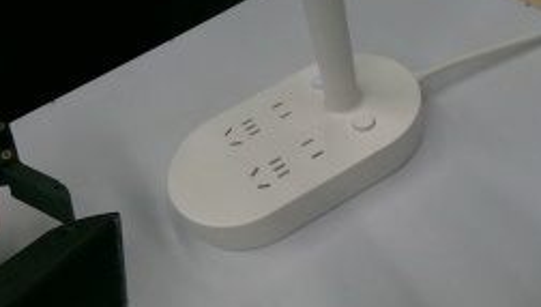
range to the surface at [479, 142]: 30.1 centimeters
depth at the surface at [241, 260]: 29.4 centimeters
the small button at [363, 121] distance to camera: 29.6 centimeters
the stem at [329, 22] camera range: 25.9 centimeters
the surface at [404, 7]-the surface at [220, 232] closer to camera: The surface at [220, 232]
